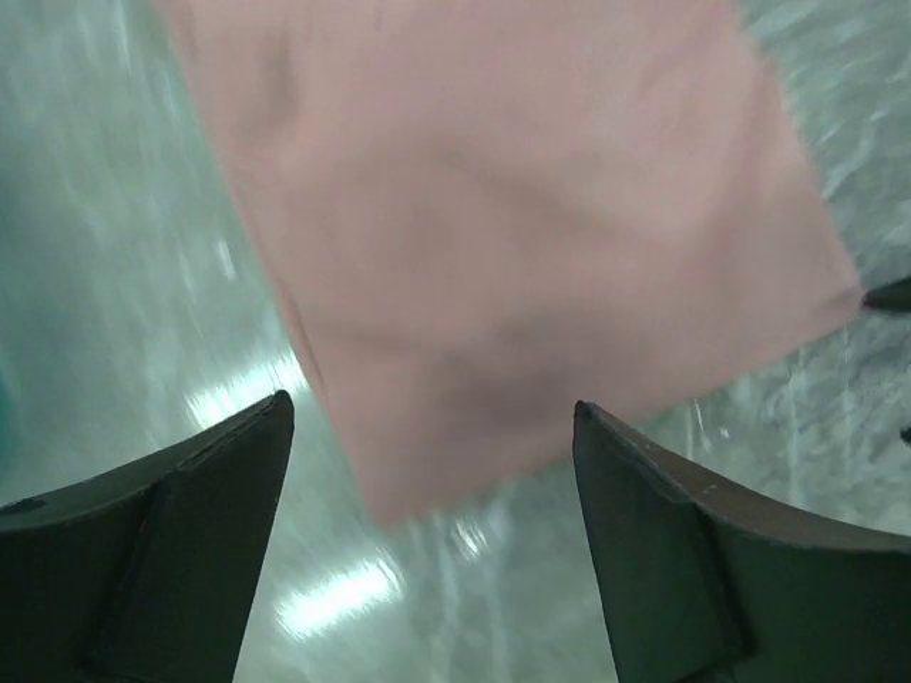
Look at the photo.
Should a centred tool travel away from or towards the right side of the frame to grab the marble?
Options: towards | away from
away from

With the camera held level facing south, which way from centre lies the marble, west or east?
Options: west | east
east

